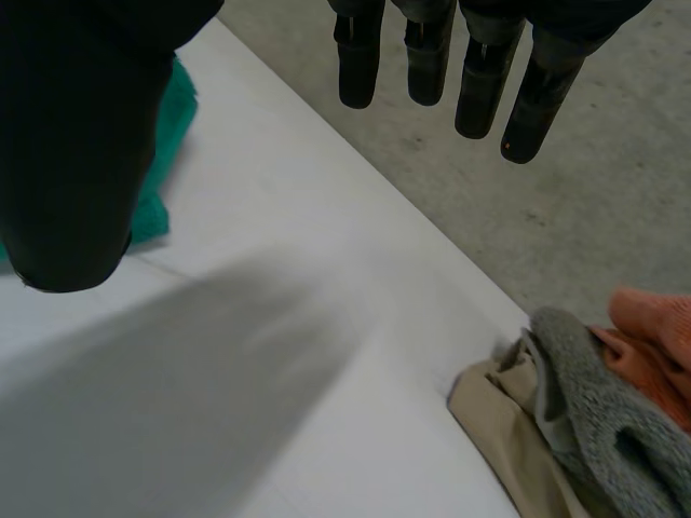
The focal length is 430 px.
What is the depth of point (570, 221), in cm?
59.8
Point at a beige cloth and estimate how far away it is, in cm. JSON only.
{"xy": [495, 421], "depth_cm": 28.0}
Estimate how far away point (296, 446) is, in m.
0.190
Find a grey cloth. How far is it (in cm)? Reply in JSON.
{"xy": [634, 450], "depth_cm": 21.4}
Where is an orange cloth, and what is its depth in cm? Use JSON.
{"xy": [646, 351], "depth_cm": 24.5}
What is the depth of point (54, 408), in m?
0.138
